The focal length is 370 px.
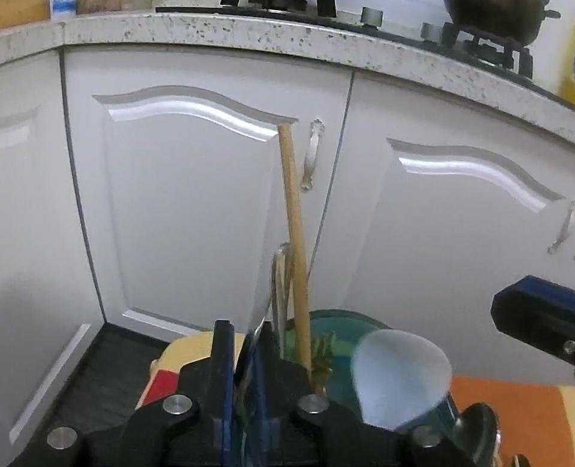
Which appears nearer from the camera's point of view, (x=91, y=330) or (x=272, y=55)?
(x=272, y=55)

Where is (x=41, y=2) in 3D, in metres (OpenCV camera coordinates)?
(-0.545, -0.551, 0.588)

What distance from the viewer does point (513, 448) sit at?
26.0 cm

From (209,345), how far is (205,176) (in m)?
0.313

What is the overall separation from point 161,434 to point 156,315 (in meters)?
0.781

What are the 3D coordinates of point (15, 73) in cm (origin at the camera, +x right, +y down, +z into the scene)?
(-36.8, -23.2, 37.5)

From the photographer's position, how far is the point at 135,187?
59.2 centimetres

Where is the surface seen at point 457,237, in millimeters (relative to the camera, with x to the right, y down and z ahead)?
(274, 5, 549)

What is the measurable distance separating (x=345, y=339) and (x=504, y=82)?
1.346 ft

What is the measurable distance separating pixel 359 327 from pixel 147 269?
60.8cm

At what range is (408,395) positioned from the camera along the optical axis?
169mm

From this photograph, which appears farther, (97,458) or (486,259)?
(486,259)

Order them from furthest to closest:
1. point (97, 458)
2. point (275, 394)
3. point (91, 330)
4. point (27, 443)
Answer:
1. point (91, 330)
2. point (27, 443)
3. point (275, 394)
4. point (97, 458)

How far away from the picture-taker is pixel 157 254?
67.3 centimetres

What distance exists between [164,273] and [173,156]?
0.853 feet

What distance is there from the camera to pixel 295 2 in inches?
25.25

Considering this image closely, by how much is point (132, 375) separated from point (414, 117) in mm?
783

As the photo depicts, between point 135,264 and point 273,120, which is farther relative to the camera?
point 135,264

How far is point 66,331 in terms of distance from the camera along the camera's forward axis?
66.0cm

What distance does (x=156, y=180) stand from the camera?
577 millimetres

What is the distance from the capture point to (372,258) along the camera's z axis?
598mm

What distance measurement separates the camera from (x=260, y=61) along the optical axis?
0.448m

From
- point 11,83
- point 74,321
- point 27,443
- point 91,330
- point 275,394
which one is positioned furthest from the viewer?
point 91,330
